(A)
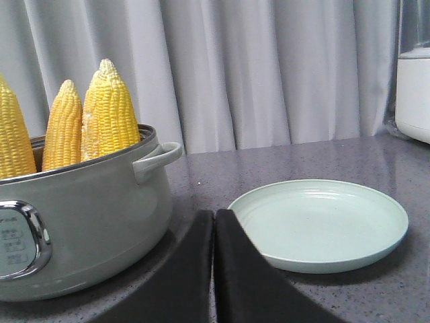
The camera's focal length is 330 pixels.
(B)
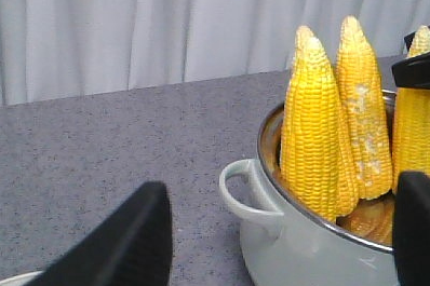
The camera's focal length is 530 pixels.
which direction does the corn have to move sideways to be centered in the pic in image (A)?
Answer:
Right.
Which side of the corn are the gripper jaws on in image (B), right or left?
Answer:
Left.
